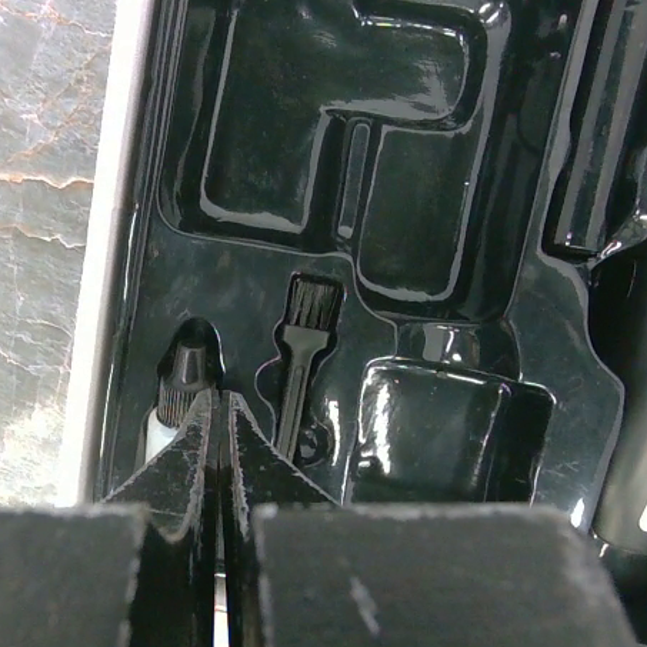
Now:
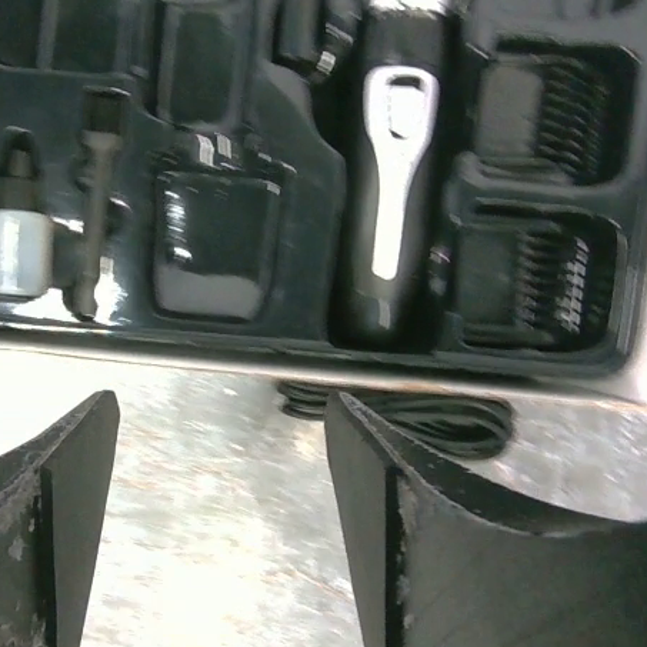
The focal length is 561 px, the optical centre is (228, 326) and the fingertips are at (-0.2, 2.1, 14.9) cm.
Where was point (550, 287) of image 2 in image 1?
out of view
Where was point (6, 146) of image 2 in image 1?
[176, 334]
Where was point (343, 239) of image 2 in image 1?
[601, 479]
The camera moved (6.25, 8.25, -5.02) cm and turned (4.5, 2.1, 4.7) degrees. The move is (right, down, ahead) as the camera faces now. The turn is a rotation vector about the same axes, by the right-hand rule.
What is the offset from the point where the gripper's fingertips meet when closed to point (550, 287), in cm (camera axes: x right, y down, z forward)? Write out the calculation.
Match in image 1: out of view, so can't triangulate
Estimated depth ~ 20.7 cm
Right of the camera = (x - centre x) * depth / focal length = (550 - 228) * 20.7 / 561 = 11.9 cm
Down from the camera = (y - centre y) * depth / focal length = (287 - 326) * 20.7 / 561 = -1.4 cm
Offset = (right, down, depth) - fingertips = (11.9, -1.4, 20.7) - (-0.2, 2.1, 14.9) = (12.1, -3.5, 5.8) cm
If I closed now, would that point be between the fingertips? no
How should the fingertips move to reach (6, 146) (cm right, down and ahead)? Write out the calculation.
Match in image 1: (176, 334)
Lens distortion: small
Without the rotation = (176, 334) rotated by (-4.5, -2.1, -4.7) degrees = (158, 383)
Parallax in y = 383 - 146 = 237 px
Pixels from centre = 383 - 326 = 57 px
Depth = (focal length * move down - pixels from centre * move ahead) / parallax = (561 * 8.25 - 57 * (-5.02)) / 237 = (4628.25 - (-286.14)) / 237 = 4914.39 / 237 = 20.7 cm
Right of the camera = (x - centre x) * depth / focal length = (6 - 228) * 20.7 / 561 = -8.2 cm
Down from the camera = (y - centre y) * depth / focal length = (146 - 326) * 20.7 / 561 = -6.6 cm
Offset = (right, down, depth) - fingertips = (-8.2, -6.6, 20.7) - (-0.2, 2.1, 14.9) = (-8.0, -8.7, 5.8) cm
If I closed now, would that point be between the fingertips? no
